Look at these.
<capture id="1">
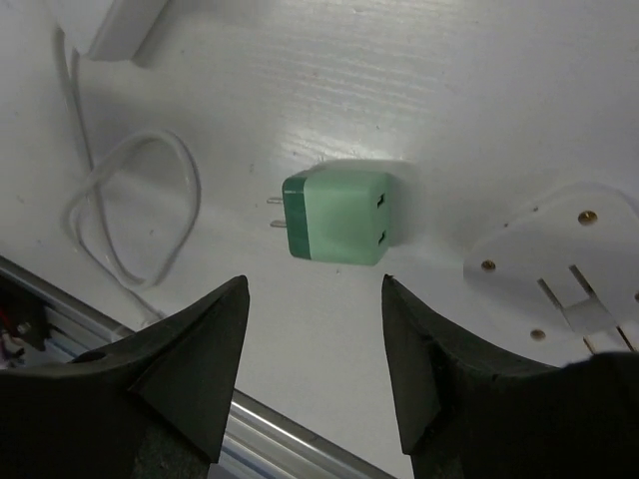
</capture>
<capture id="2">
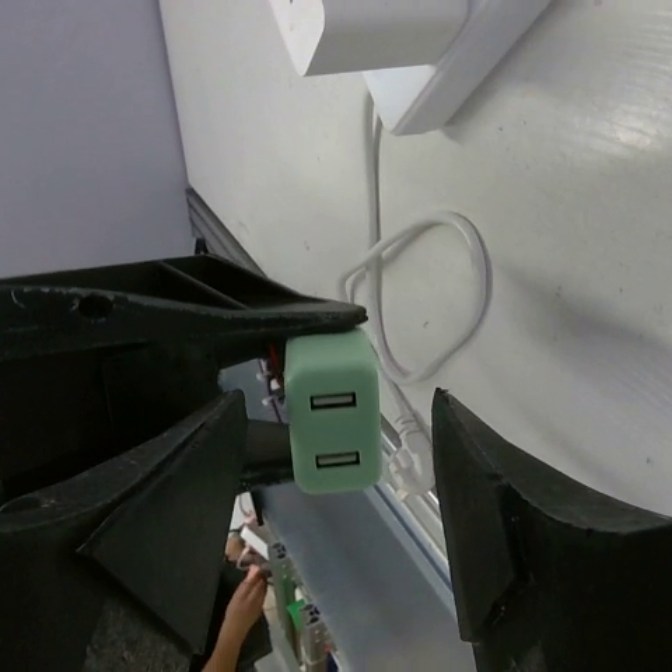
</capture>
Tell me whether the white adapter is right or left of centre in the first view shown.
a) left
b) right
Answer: a
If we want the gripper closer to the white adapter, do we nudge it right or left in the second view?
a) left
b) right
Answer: b
